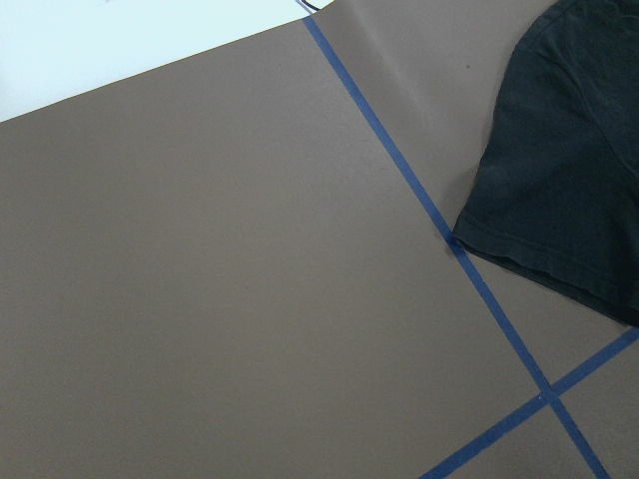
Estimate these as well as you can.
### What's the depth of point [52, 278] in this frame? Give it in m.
Looks like 0.346 meters.

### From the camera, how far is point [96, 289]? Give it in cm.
Looks like 34.8 centimeters.

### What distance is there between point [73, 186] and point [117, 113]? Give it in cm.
Somewhere around 7.4 centimeters.

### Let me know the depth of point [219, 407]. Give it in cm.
Close to 33.3 centimeters.

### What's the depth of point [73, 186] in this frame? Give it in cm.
Maybe 37.0 centimeters.

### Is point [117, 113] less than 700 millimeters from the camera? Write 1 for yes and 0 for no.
1

